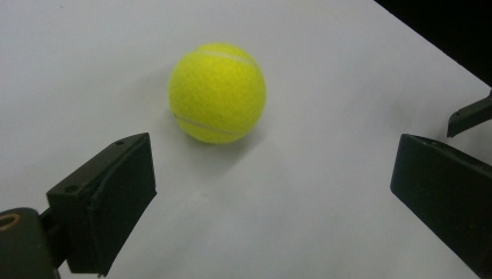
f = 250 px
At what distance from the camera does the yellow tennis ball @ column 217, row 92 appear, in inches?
5.6 in
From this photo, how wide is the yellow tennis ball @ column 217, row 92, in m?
0.061 m
